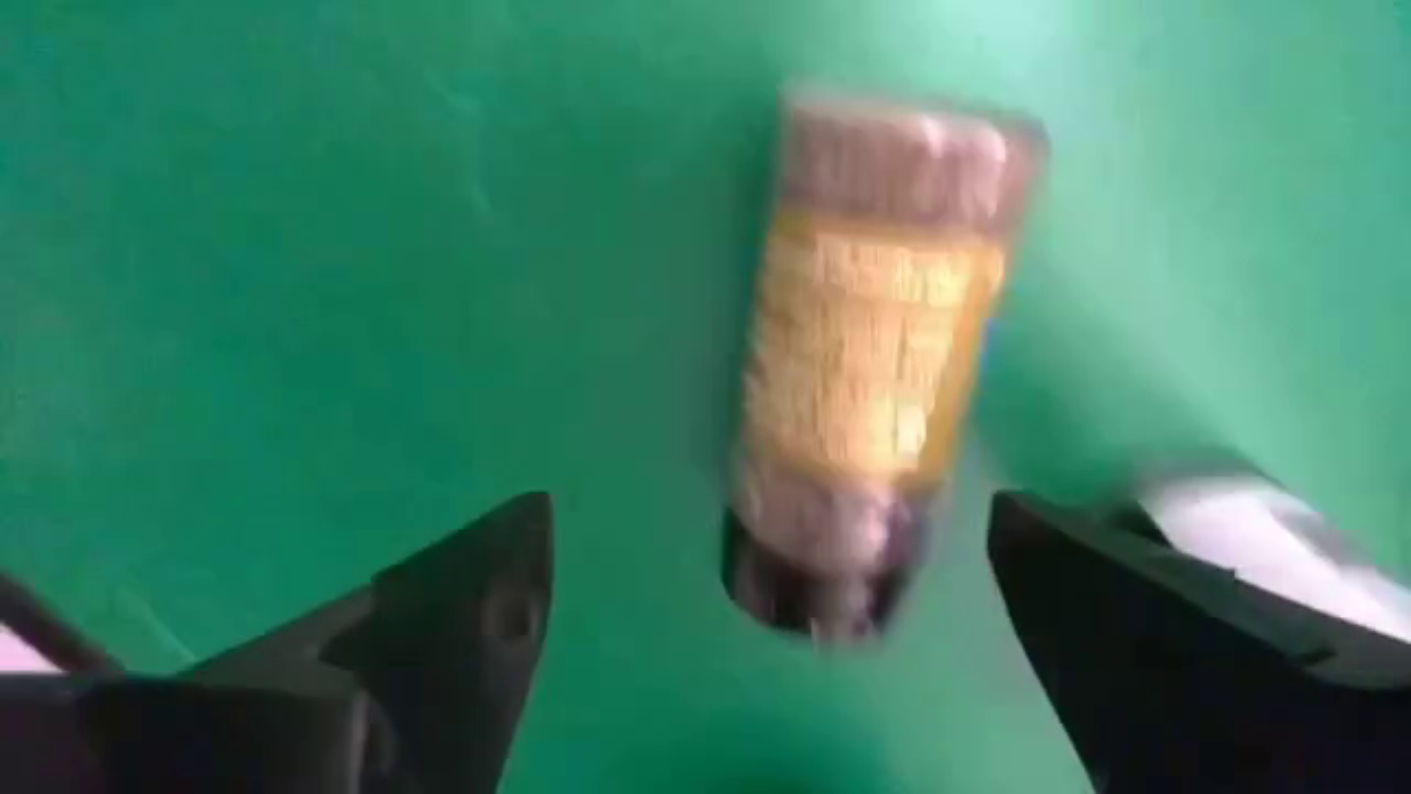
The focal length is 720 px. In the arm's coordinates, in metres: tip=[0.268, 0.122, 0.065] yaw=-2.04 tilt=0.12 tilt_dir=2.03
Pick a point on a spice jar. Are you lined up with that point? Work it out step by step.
Spice jar: at (869, 362)
Spot straight below the gripper: (783, 436)
Error right in the image ≈ 0.015 m
Error up in the image ≈ 0.015 m
Image right, in the arm's axes = (cos(yaw), sin(yaw)) = (cos(-2.04), sin(-2.04)) = (-0.452, -0.892)
Image up, in the arm's axes = (-sin(yaw), cos(yaw)) = (0.892, -0.452)
Move = error right · image right + error up · image up = 0.015 · (-0.452, -0.892) + 0.015 · (0.892, -0.452) = (0.007, -0.020) m
Target = tip + move = (0.268, 0.122) + (0.007, -0.020) = (0.275, 0.102) m
Length of the move = √(0.007² + (-0.020)²) = 0.021 m
Lined up (within 0.02 m)? 0.021 ≥ 0.02, so no
